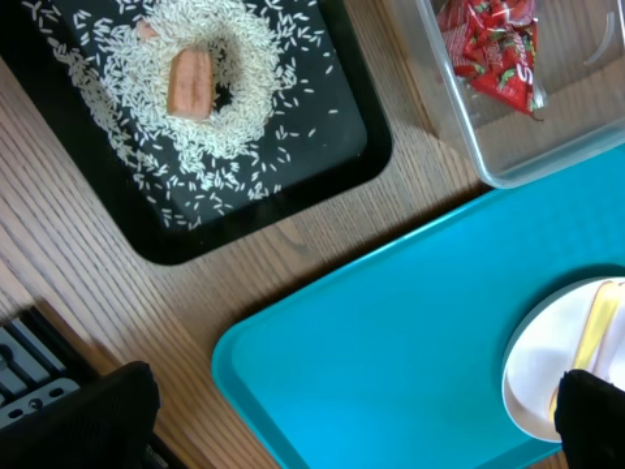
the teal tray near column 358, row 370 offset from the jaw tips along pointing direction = 8.7 inches
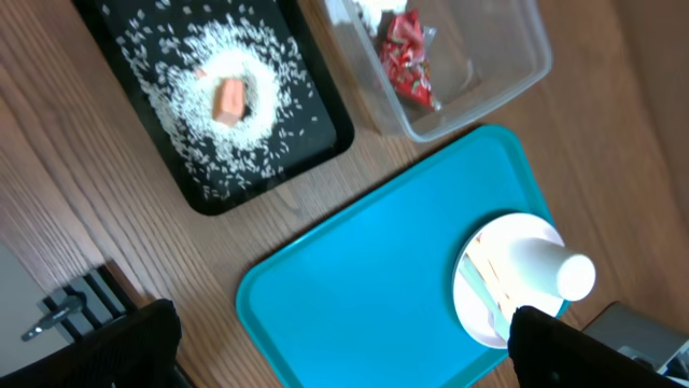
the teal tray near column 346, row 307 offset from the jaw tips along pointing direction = 10.0 inches
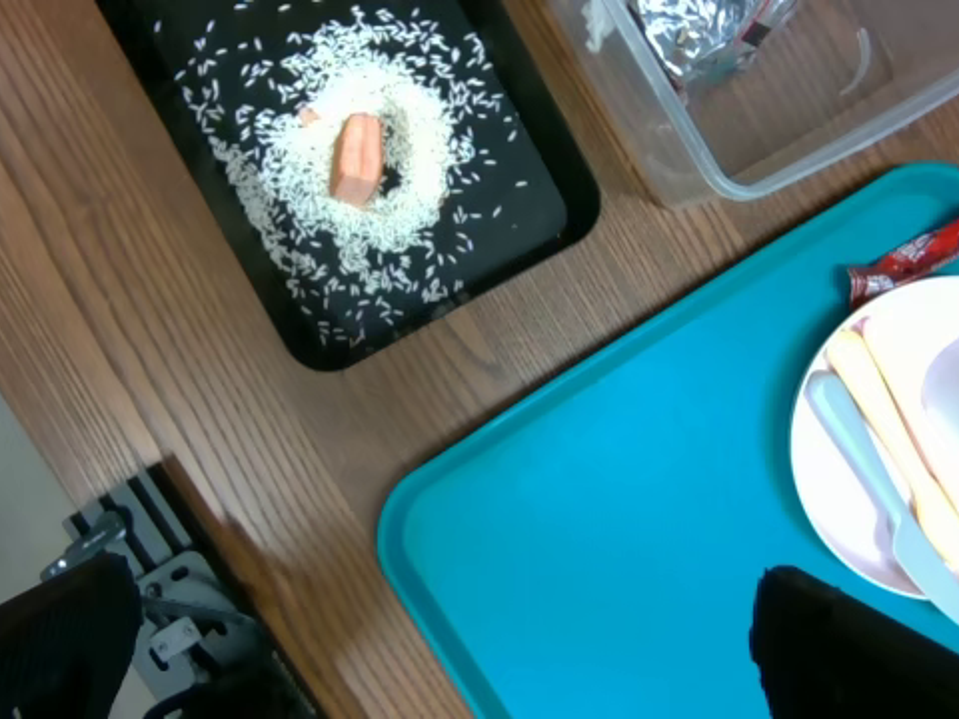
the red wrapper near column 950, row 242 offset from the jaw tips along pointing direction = 11.5 inches
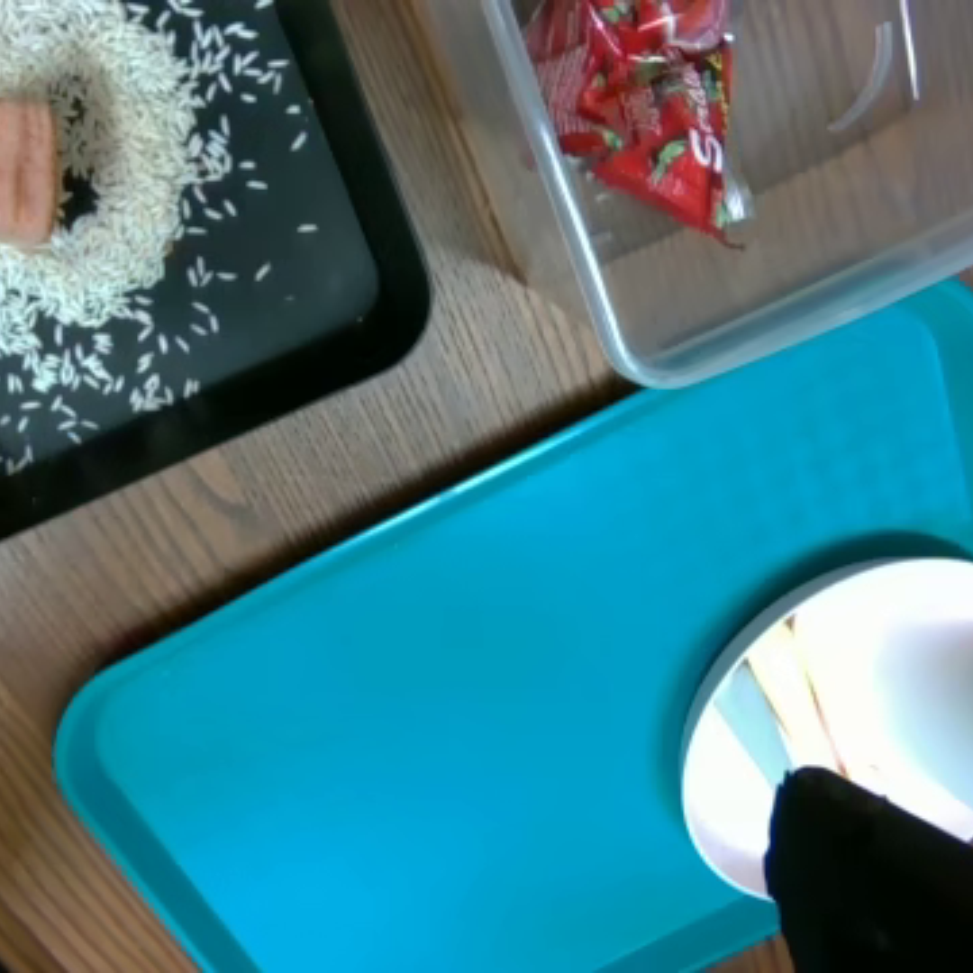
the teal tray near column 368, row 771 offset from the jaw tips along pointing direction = 8.6 inches
